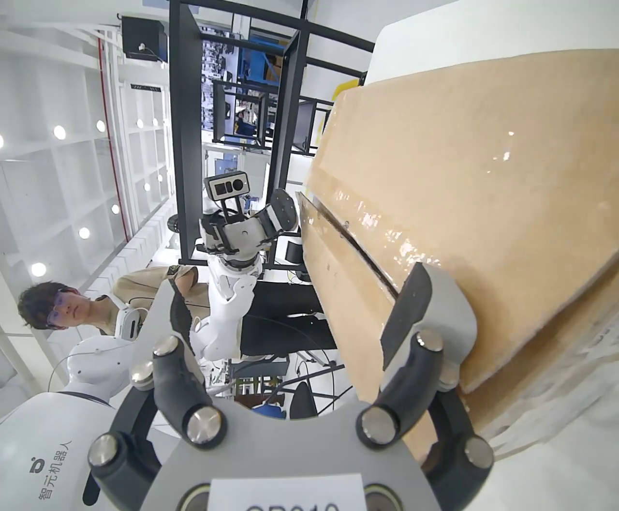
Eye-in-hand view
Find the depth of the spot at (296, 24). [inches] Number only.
22.8
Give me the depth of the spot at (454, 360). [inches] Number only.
3.0
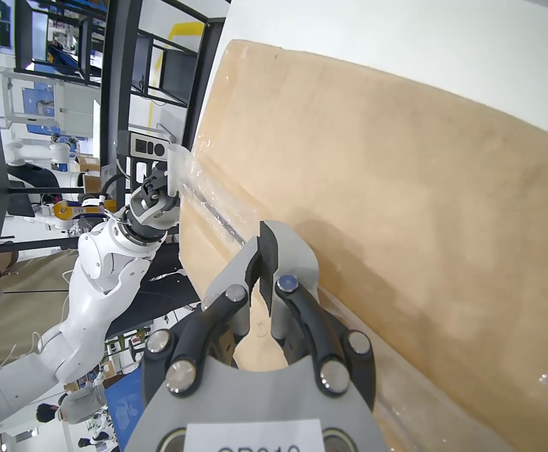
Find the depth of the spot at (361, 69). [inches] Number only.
3.6
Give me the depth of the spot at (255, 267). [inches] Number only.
4.0
